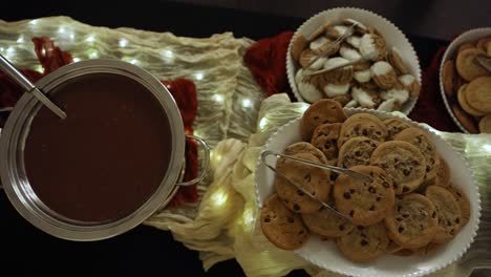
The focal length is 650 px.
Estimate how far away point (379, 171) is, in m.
0.780
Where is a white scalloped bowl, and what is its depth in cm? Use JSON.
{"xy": [369, 22], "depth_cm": 101.7}
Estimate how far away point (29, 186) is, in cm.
80.5
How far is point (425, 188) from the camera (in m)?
0.808
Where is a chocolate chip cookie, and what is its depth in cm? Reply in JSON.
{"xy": [364, 195], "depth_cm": 77.2}
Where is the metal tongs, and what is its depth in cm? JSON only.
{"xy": [317, 166], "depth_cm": 77.7}
